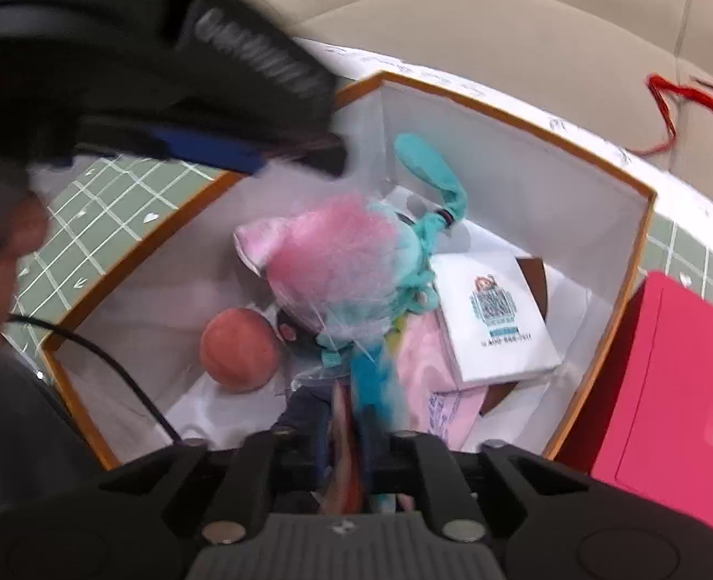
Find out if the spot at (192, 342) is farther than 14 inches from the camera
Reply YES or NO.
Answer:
NO.
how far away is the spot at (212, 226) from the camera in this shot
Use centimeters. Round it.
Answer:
~23 centimeters.
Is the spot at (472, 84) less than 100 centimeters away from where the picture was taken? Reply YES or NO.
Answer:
YES.
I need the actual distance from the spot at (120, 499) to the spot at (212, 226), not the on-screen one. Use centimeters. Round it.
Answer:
~19 centimeters.
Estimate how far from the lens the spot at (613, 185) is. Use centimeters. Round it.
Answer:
~21 centimeters.
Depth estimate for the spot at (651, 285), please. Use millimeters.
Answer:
~154 millimeters.
